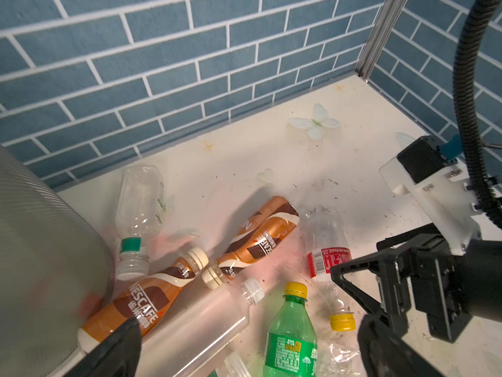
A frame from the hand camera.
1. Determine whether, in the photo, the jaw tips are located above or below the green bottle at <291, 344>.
above
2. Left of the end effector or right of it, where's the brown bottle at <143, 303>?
left
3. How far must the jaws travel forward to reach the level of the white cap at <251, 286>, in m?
around 0.154 m
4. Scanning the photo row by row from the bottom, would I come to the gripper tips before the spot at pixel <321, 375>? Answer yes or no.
no
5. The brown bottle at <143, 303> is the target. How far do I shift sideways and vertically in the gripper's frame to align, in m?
0.124 m to the left; 0.139 m down
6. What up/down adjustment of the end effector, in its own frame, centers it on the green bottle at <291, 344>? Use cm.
16.4 cm down
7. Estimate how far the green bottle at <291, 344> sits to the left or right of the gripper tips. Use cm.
5.0 cm to the right
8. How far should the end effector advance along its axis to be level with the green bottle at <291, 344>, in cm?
around 9.3 cm
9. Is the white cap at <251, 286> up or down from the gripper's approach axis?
down
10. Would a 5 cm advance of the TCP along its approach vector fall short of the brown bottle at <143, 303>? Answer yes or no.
yes
